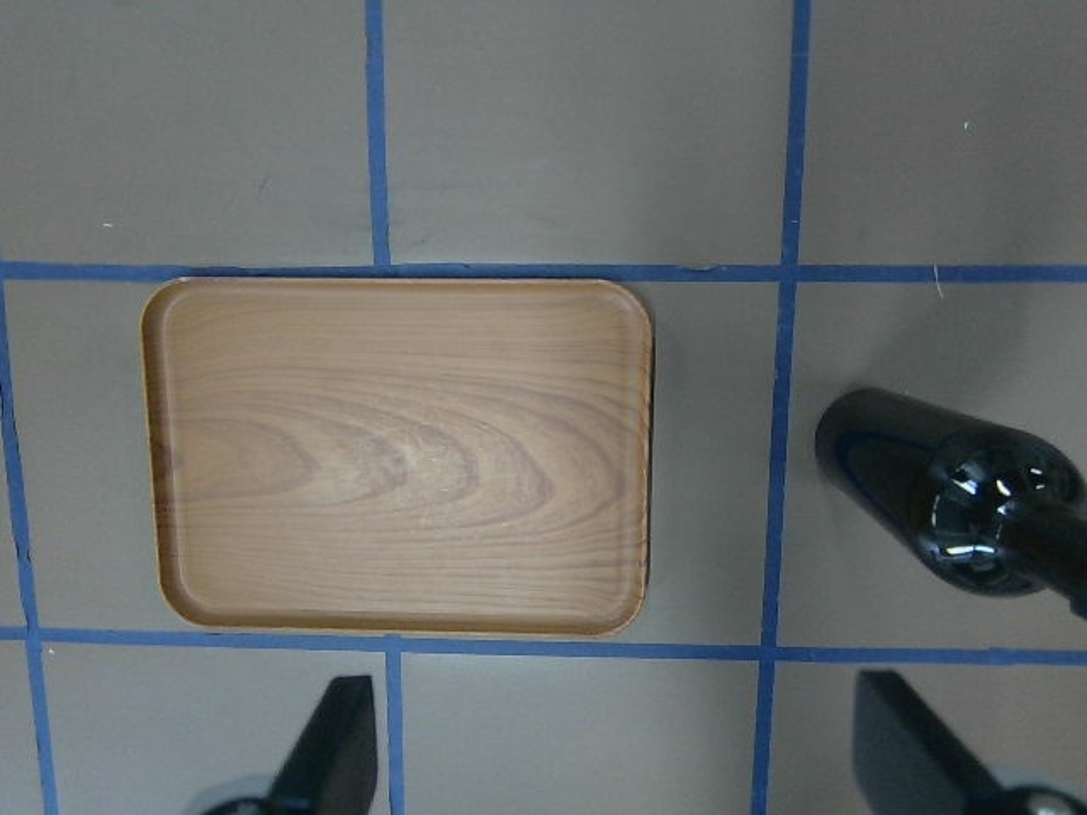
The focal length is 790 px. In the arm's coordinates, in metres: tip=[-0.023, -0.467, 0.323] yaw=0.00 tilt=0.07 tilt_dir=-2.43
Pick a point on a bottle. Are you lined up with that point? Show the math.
Bottle: at (982, 500)
Where the gripper would land: (595, 424)
Error right in the picture ≈ 0.154 m
Error up in the picture ≈ -0.003 m
Picture right, in the arm's axes = (cos(yaw), sin(yaw)) = (cos(0.00), sin(0.00)) = (1.000, 0.000)
Picture up, in the arm's axes = (-sin(yaw), cos(yaw)) = (0.000, 1.000)
Move = error right × picture right + error up × picture up = 0.154 × (1.000, 0.000) + (-0.003) × (0.000, 1.000) = (0.154, -0.003) m
Target = tip + move = (-0.023, -0.467) + (0.154, -0.003) = (0.131, -0.470) m
Length of the move = √(0.154² + (-0.003)²) = 0.154 m
Lined up (within 0.02 m)? 0.154 ≥ 0.02, so no
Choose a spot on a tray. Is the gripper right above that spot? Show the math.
Tray: at (386, 454)
Where the gripper would land: (595, 424)
Error right in the picture ≈ -0.131 m
Error up in the picture ≈ -0.019 m
Picture right, in the arm's axes = (cos(yaw), sin(yaw)) = (cos(0.00), sin(0.00)) = (1.000, 0.000)
Picture up, in the arm's axes = (-sin(yaw), cos(yaw)) = (0.000, 1.000)
Move = error right × picture right + error up × picture up = -0.131 × (1.000, 0.000) + (-0.019) × (0.000, 1.000) = (-0.131, -0.019) m
Target = tip + move = (-0.023, -0.467) + (-0.131, -0.019) = (-0.154, -0.486) m
Length of the move = √((-0.131)² + (-0.019)²) = 0.132 m
Lined up (within 0.02 m)? 0.132 ≥ 0.02, so no
